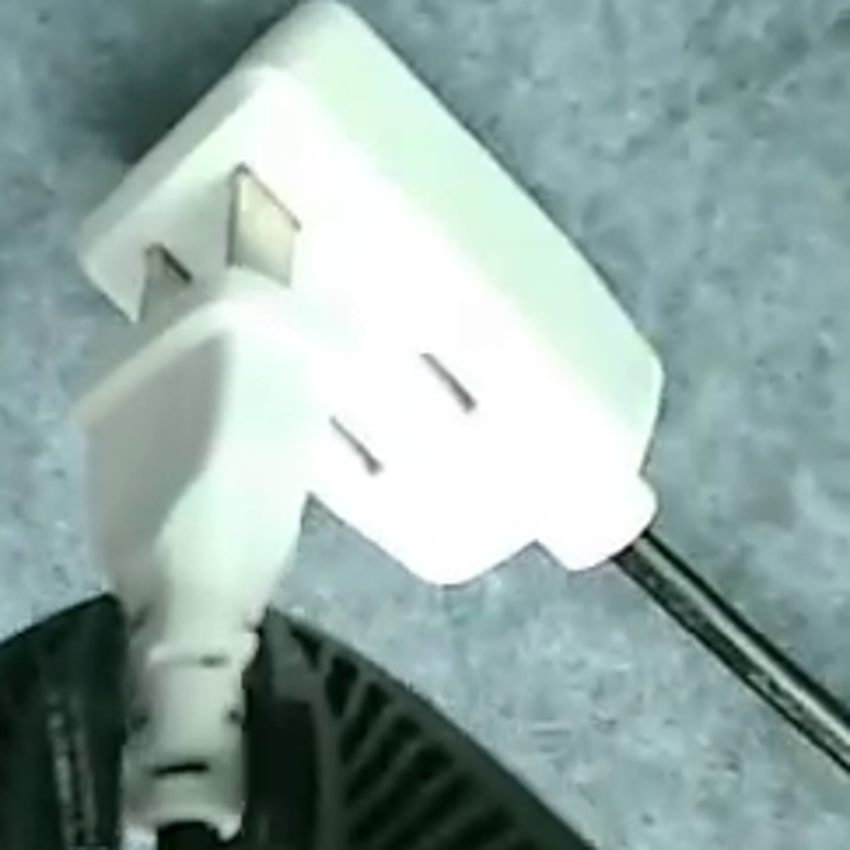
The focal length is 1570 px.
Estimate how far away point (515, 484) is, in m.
0.139
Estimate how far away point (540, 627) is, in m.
0.167
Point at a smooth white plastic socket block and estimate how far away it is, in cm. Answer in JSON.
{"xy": [487, 372], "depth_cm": 13.4}
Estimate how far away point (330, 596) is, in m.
0.171
